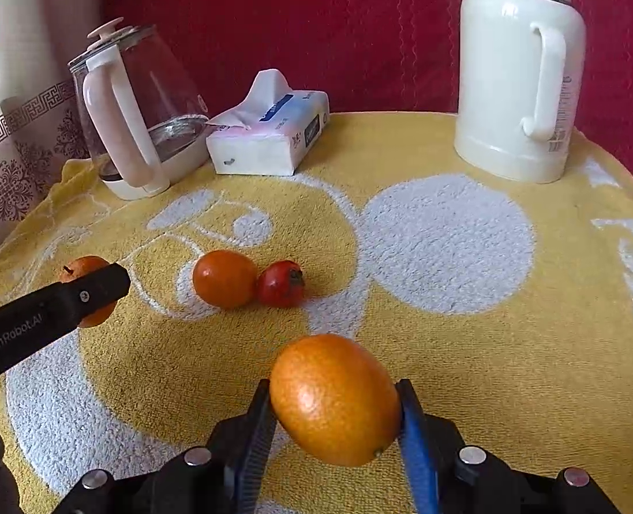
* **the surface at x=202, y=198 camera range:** 33.4 centimetres.
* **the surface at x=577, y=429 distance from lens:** 12.7 centimetres.
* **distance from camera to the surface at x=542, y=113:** 22.0 centimetres.
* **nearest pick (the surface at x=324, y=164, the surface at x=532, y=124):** The surface at x=532, y=124.
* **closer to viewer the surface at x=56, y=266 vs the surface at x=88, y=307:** The surface at x=88, y=307.
